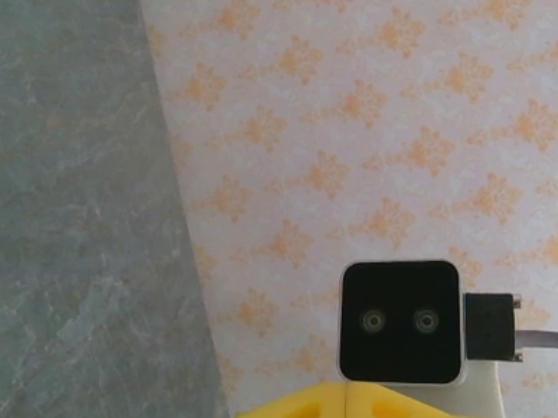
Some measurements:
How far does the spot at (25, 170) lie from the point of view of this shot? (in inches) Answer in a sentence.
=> The estimated depth of the spot at (25, 170) from the camera is 16.5 in.
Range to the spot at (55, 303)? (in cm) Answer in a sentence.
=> The depth of the spot at (55, 303) is 41.9 cm.
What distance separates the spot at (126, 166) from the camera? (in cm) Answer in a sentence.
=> Relative to the camera, the spot at (126, 166) sits at a depth of 55.4 cm.
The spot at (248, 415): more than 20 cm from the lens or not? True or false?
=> false
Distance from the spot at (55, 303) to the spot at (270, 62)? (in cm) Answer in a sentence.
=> A straight line from the spot at (270, 62) to the spot at (55, 303) would be 39.1 cm long.
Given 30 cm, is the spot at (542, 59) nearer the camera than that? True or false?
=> false
